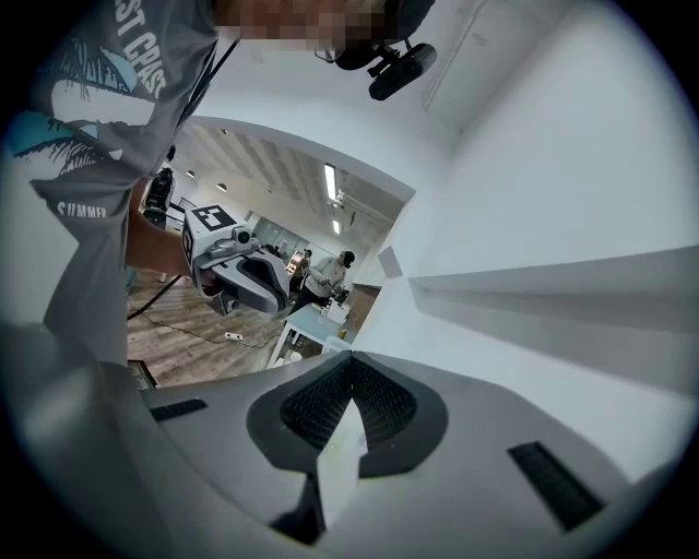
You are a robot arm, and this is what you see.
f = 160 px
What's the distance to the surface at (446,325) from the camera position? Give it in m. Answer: The surface at (446,325) sits 0.628 metres from the camera.
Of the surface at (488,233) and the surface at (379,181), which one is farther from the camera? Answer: In terms of distance to the camera, between the surface at (379,181) and the surface at (488,233) the larger belongs to the surface at (379,181).
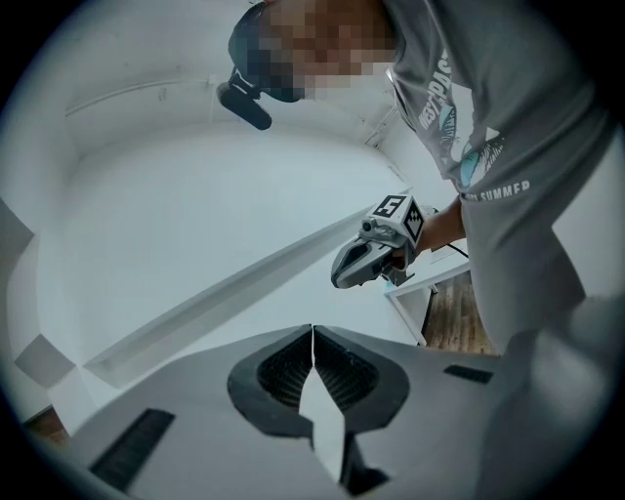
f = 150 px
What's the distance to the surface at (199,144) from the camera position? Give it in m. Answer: The surface at (199,144) sits 0.779 metres from the camera.
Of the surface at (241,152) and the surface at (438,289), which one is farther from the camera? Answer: In terms of distance to the camera, between the surface at (438,289) and the surface at (241,152) the larger belongs to the surface at (438,289).
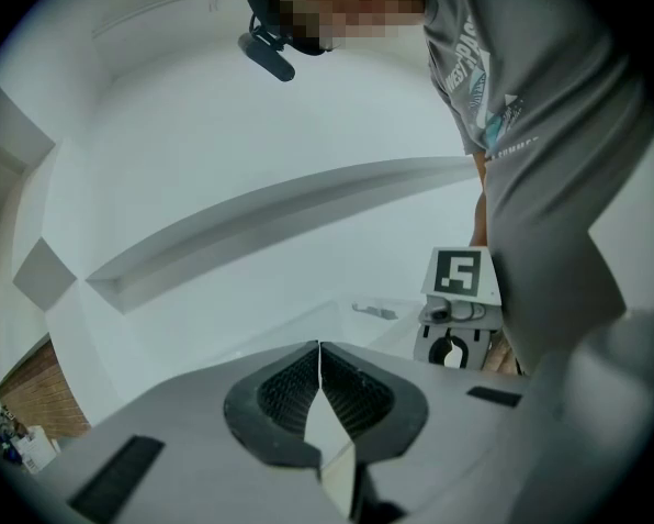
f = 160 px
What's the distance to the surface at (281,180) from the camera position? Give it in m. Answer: The surface at (281,180) sits 0.460 metres from the camera.
